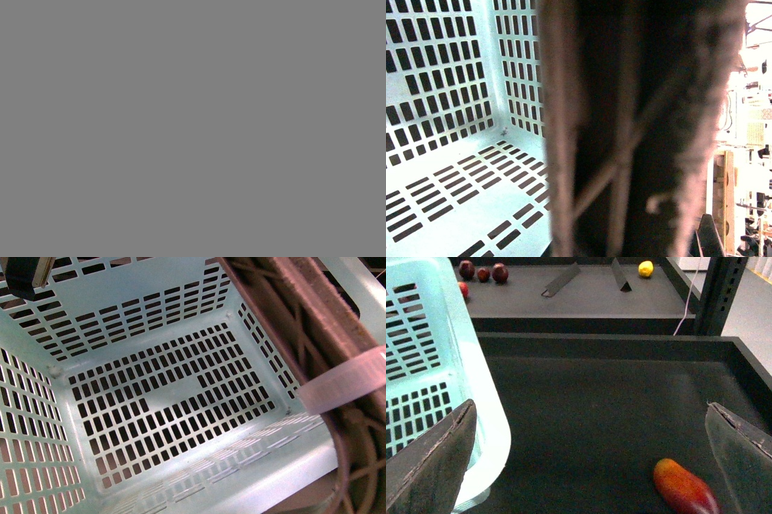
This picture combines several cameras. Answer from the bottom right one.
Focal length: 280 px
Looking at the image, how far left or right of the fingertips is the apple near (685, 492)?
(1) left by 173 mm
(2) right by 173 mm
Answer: 2
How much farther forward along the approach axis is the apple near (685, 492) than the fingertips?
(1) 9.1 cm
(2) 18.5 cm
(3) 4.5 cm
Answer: 2
